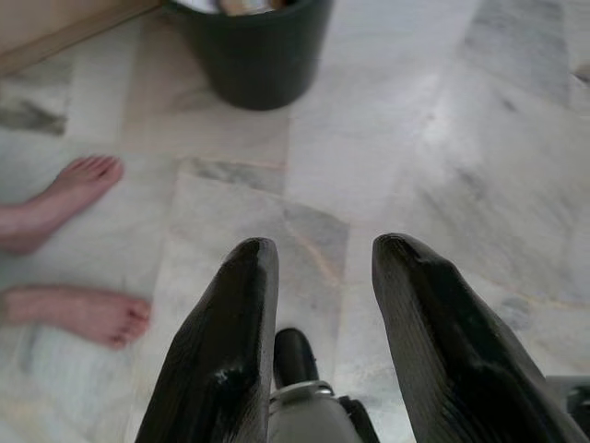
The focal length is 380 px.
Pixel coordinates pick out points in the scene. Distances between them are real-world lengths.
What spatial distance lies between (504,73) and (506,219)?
33.3 centimetres

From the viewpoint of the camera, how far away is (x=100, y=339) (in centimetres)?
61.1

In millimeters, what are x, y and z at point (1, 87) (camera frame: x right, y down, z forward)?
(-643, -288, 809)

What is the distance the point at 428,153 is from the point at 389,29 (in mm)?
300

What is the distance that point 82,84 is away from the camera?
2.639 ft

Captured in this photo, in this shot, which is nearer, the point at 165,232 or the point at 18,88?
the point at 165,232

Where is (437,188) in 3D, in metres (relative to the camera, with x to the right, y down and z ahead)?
(0.260, -0.059, 0.698)

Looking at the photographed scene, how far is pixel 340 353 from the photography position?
62.6cm

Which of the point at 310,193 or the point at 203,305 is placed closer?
the point at 203,305

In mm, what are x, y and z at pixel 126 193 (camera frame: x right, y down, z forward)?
(-322, -51, 700)

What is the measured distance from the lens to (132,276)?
25.98 inches

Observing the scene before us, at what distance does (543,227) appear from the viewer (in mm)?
692

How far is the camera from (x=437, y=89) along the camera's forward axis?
2.506 ft

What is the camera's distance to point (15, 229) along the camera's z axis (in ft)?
2.058

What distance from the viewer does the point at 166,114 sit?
76.3 centimetres

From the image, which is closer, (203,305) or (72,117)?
(203,305)

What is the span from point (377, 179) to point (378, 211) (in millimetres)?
62

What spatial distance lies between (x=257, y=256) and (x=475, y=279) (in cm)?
66.9

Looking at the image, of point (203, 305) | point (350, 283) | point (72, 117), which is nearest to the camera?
point (203, 305)

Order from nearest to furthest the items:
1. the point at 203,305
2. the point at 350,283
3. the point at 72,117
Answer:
1. the point at 203,305
2. the point at 350,283
3. the point at 72,117

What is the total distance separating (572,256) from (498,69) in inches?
16.18

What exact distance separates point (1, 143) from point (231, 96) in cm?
49.0

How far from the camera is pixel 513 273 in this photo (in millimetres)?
667
